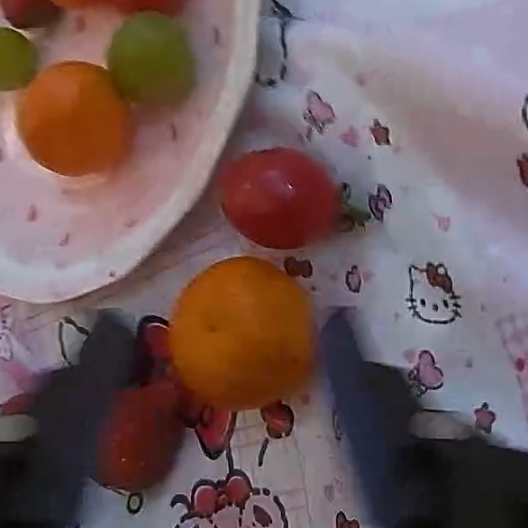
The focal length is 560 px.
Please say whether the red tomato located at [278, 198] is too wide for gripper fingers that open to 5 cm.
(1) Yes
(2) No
2
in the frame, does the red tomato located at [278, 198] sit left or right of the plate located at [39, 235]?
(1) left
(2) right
2
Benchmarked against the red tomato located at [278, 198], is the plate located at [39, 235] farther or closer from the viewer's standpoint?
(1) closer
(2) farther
2
